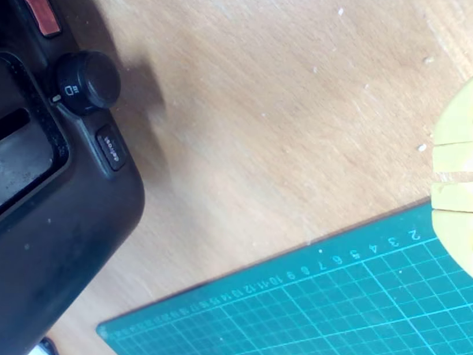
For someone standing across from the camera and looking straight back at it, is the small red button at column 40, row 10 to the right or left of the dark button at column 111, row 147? right
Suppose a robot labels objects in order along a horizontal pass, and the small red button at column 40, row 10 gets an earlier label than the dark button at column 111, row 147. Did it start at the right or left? left
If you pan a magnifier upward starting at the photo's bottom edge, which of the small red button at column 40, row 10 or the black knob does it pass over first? the black knob
